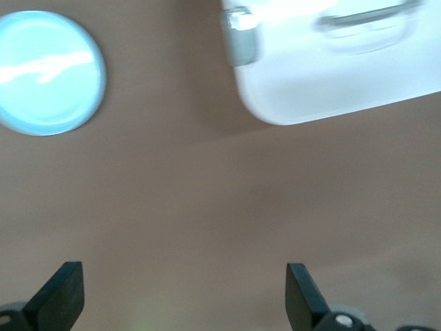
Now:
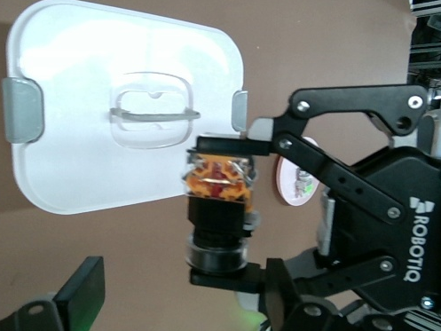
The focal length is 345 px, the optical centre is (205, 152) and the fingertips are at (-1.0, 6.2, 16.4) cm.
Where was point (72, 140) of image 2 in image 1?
[285, 56]
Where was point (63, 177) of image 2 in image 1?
[282, 91]
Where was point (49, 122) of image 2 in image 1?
[264, 42]
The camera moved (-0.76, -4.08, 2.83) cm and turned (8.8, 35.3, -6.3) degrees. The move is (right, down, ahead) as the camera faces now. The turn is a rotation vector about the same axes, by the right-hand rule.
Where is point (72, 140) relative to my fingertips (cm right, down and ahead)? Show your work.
In image 1: (285, 56)
Lens distortion: small
With the camera's turn undone = (285, 56) rotated by (-8.8, -35.3, 6.3) degrees = (72, 107)
Parallax in y = 107 − 140 = -33 px
Pixels from centre = 107 − 152 = -45 px
Depth = (focal length × move down − pixels from centre × move ahead) ÷ parallax = (345 × (-4.08) − (-45) × 2.83) ÷ (-33) = (-1407.6 − (-127.35)) ÷ (-33) = -1280.25 ÷ (-33) = 38.8 cm
Right of the camera ≈ -15.1 cm
Down from the camera ≈ -1.3 cm
From the fingertips = (right, down, depth) − fingertips = (-15.1, -1.3, 38.8) − (-1.0, 6.2, 16.4) = (-14.1, -7.5, 22.4) cm
Would the fingertips close on that exact spot? no
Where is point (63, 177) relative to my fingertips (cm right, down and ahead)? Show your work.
In image 1: (282, 91)
Lens distortion: small
With the camera's turn undone = (282, 91) rotated by (-8.8, -35.3, 6.3) degrees = (65, 141)
Parallax in y = 141 − 177 = -36 px
Pixels from centre = 141 − 152 = -11 px
Depth = (focal length × move down − pixels from centre × move ahead) ÷ parallax = (345 × (-4.08) − (-11) × 2.83) ÷ (-36) = (-1407.6 − (-31.13)) ÷ (-36) = -1376.47 ÷ (-36) = 38.2 cm
Right of the camera ≈ -15.9 cm
Down from the camera ≈ 2.9 cm
From the fingertips = (right, down, depth) − fingertips = (-15.9, 2.9, 38.2) − (-1.0, 6.2, 16.4) = (-14.9, -3.3, 21.8) cm
Would the fingertips close on that exact spot? no
